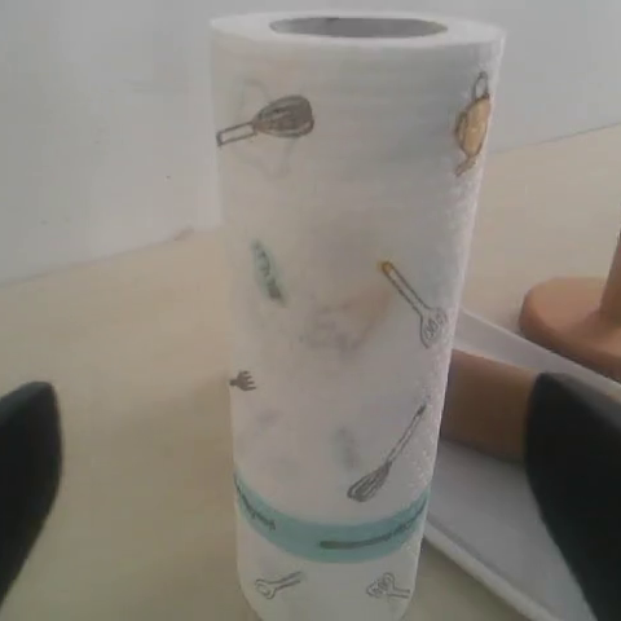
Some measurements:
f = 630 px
Would the tool's pointing direction hit within 4 cm of the roll @ (x=349, y=325)?
Yes.
How far forward is the roll @ (x=349, y=325), measured from the fingertips along where the gripper points?
6.8 cm.
